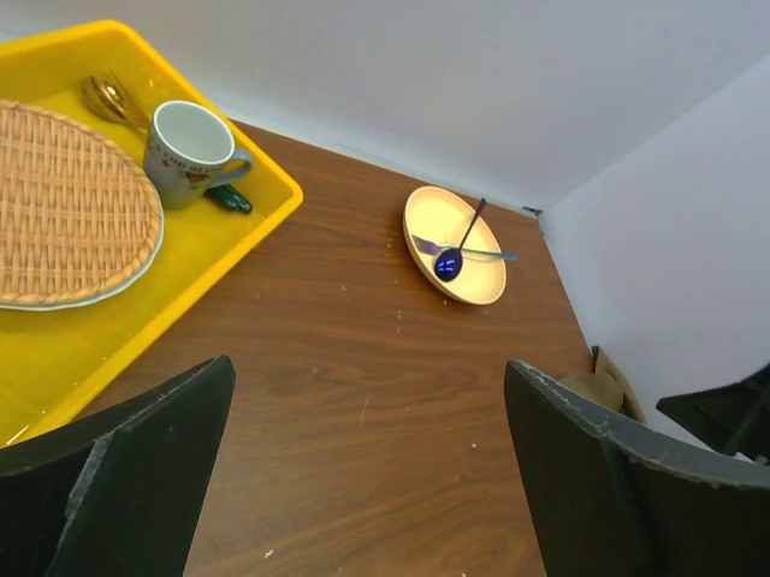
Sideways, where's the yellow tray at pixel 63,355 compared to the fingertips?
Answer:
It's 0.236 metres left.
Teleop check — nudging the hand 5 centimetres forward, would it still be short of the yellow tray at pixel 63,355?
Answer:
yes
